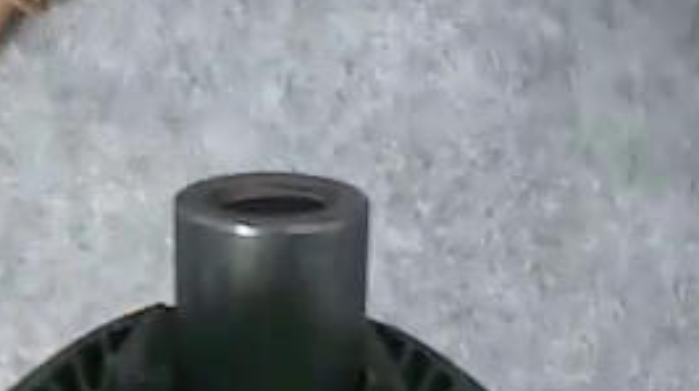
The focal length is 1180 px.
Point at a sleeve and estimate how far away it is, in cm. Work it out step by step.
Pixel: (266, 316)
Edge pixels: (177, 373), (363, 373)
Size in the image = 363 - 177 = 186 px
True size ≈ 1.9 cm
Depth = focal length * true size / size in the image = 1180 * 1.9 / 186 = 12.1 cm
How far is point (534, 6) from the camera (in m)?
0.23
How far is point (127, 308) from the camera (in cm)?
24.2
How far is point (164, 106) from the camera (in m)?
0.24
